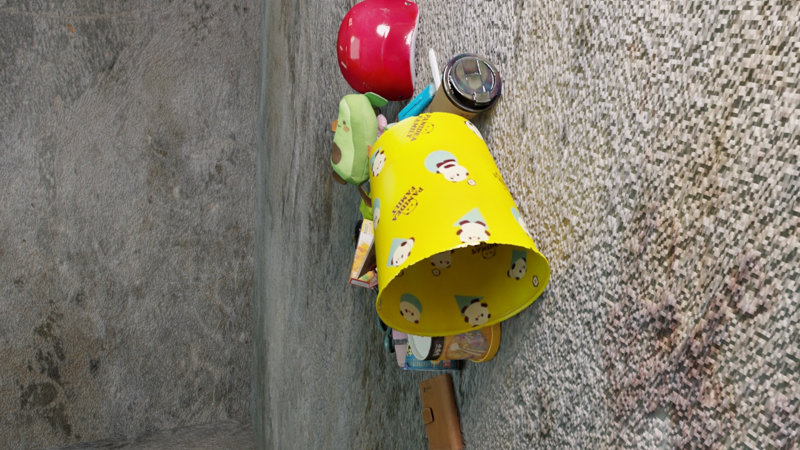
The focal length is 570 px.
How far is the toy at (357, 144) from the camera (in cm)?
120.3
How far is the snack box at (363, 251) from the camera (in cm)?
119.9
